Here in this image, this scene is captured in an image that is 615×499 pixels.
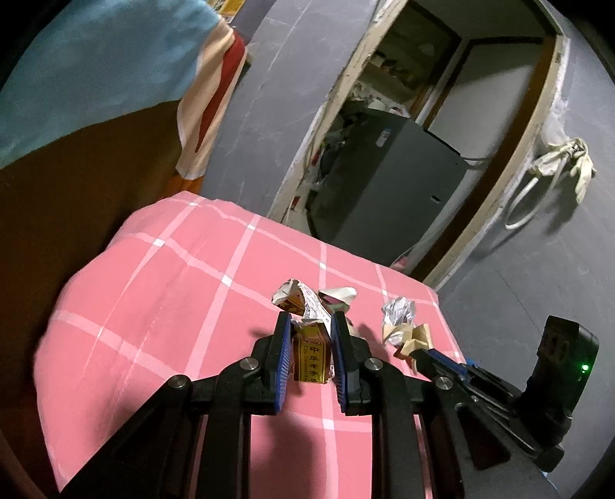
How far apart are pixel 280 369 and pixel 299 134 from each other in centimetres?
57.6

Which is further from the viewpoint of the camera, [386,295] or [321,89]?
[321,89]

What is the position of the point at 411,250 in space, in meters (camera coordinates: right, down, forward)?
(0.580, -0.045, 1.255)

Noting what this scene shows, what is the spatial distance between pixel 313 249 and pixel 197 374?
0.773ft

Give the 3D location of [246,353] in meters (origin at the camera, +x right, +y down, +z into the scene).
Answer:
(-0.047, 0.072, 0.166)

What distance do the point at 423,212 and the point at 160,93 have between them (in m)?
1.220

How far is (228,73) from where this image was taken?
0.278 metres

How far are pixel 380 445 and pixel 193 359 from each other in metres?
0.134

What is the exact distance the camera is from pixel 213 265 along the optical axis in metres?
0.205

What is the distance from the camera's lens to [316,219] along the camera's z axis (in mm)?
1438

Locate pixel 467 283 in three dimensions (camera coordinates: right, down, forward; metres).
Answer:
(0.695, 0.107, 0.860)

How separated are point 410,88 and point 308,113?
1.593 meters

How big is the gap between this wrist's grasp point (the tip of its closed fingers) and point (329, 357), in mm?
27

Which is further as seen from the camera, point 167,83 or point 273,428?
point 167,83

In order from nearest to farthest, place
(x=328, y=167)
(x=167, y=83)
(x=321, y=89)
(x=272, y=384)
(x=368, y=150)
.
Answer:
(x=272, y=384), (x=167, y=83), (x=321, y=89), (x=368, y=150), (x=328, y=167)

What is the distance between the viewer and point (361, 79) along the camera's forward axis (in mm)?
1388

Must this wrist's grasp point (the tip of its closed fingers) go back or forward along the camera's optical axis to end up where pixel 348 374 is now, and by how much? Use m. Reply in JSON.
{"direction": "back", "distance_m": 0.055}

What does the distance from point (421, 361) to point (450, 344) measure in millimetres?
173

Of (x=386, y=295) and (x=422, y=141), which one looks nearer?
(x=386, y=295)

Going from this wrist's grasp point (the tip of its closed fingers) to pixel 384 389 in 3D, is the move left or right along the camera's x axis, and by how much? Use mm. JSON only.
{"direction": "right", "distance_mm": 25}

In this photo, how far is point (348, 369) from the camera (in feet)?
0.253

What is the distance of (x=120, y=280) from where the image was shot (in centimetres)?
13.2

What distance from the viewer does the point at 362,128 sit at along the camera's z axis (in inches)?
45.98

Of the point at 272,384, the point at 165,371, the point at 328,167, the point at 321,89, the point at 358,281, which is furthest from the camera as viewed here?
the point at 328,167

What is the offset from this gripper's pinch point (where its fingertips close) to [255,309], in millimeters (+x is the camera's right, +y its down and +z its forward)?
(-47, 10, 72)

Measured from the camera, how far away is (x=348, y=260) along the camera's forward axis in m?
0.363

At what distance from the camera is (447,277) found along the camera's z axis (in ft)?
2.911
